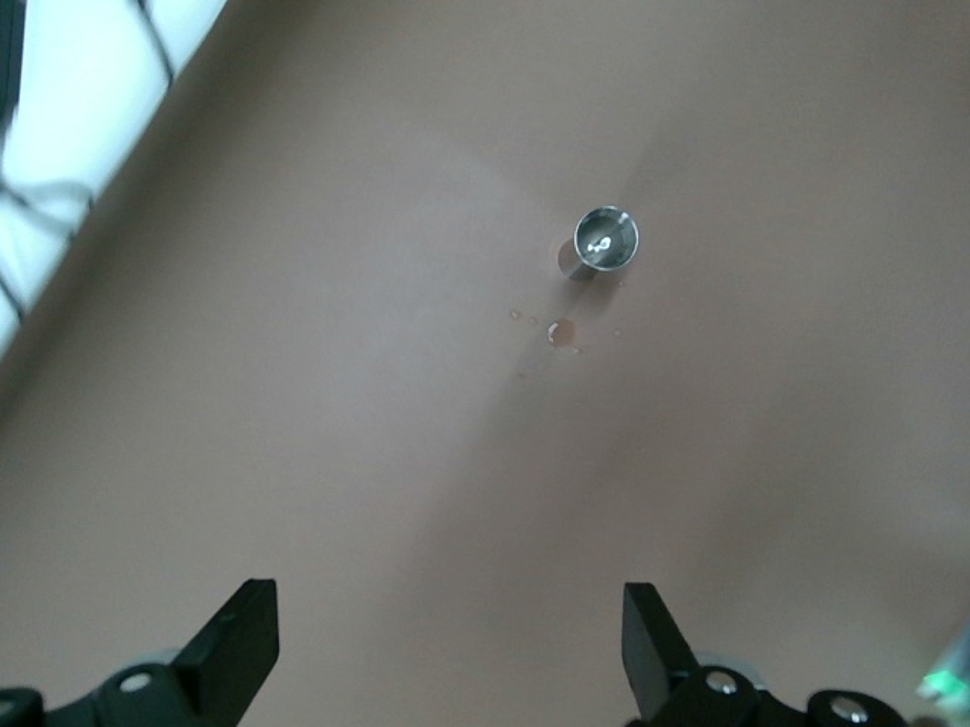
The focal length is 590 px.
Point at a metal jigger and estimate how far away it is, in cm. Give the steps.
Position in the image: (603, 241)
Endpoints: (584, 218), (609, 270)
Size in the image = √((609 − 584)² + (270 − 218)²) = 58 px
True size ≈ 4.9 cm
Distance = focal length × true size ÷ size in the image = 590 × 4.9 ÷ 58 = 49.8 cm
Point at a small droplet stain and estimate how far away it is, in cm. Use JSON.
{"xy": [561, 333], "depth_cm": 54.7}
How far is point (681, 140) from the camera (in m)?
0.548
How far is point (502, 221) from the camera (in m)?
0.542
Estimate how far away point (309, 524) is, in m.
0.541
